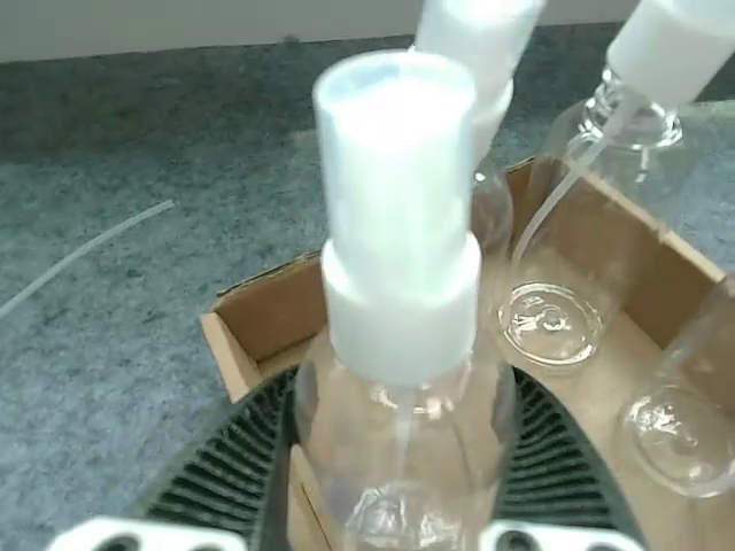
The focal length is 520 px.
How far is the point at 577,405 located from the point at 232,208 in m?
0.178

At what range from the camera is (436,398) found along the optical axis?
8.3cm

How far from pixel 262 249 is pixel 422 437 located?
0.558ft

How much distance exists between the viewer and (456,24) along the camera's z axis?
0.081 meters

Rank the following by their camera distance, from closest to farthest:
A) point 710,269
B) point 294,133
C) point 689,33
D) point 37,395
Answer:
point 689,33
point 710,269
point 37,395
point 294,133

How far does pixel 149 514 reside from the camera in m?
0.073

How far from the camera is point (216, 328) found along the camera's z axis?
6.46 inches

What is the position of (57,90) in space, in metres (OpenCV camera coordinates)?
(-0.200, -0.115, 0.322)

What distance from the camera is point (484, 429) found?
0.088 meters

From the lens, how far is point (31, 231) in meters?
0.251

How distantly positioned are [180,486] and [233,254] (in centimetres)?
16.7

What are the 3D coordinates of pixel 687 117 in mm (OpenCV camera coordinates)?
(168, -87, 286)

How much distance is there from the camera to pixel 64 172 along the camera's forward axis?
0.275 metres

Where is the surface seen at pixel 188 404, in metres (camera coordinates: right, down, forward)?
(-0.072, 0.048, 0.195)

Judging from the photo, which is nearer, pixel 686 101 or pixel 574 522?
pixel 574 522

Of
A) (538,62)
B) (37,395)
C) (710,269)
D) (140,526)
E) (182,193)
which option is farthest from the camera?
(538,62)

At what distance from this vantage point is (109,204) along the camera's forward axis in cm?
26.0

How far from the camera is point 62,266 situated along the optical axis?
9.32 inches

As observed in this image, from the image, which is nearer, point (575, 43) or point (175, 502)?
point (175, 502)

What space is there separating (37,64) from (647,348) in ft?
1.299

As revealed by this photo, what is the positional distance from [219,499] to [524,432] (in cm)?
5.2

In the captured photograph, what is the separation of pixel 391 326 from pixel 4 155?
30.9 cm

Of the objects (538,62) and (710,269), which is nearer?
(710,269)
